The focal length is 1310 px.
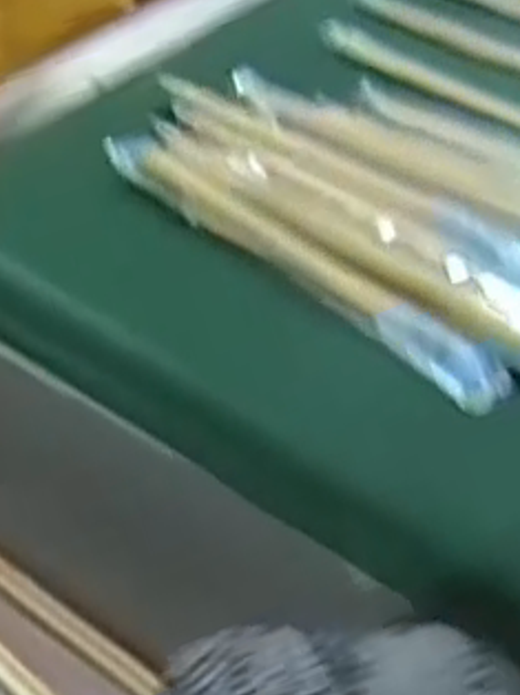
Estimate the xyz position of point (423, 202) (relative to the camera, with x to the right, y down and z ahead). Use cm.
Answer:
(7.8, -6.9, 61.5)

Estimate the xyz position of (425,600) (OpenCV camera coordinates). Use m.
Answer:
(0.064, 0.097, 0.503)

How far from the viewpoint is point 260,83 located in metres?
0.699

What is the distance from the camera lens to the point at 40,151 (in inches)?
25.72

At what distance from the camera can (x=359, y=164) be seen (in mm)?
644

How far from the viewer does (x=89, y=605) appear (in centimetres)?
59.5

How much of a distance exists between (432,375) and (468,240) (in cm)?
8.3

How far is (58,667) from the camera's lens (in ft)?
1.890

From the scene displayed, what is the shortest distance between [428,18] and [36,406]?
32.7 cm

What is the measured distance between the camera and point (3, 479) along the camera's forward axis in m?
0.643

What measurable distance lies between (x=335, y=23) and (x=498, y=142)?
0.141 m

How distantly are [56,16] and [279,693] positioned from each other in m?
0.601

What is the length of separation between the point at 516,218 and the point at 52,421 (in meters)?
0.249

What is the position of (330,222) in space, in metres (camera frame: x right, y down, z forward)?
(0.032, -0.057, 0.592)

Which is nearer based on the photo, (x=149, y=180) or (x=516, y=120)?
(x=149, y=180)

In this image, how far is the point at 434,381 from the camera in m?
0.545

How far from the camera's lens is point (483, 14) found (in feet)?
2.561

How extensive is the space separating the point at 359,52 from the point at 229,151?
0.461ft

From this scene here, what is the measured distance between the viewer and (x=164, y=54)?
2.350ft
